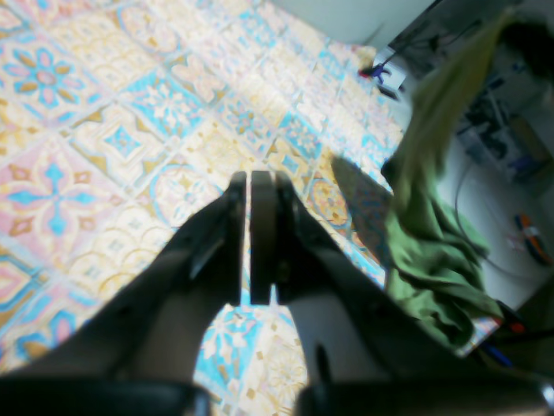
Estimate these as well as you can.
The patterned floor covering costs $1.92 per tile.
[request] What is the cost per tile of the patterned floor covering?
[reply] $1.92
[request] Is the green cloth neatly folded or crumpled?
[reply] Crumpled
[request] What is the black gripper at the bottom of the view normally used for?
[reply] Grasping and picking up objects
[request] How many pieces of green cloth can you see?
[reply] One
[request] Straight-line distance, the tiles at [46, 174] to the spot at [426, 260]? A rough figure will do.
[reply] About 520 millimetres, straight-line.
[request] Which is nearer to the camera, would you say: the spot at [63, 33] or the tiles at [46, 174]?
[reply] Going with the tiles at [46, 174].
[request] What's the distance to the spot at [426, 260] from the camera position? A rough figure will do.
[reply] Maybe 517 millimetres.
